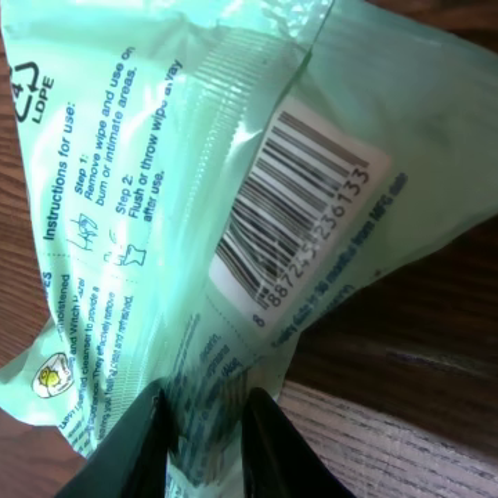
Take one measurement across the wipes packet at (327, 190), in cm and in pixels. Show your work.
Actual span ≈ 12.4 cm
Edges: (70, 441), (476, 47)
Apparent span = √((476 - 70)² + (441 - 47)²) = 566 px
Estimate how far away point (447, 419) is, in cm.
8.7
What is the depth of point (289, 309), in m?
0.09
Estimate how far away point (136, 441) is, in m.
0.07
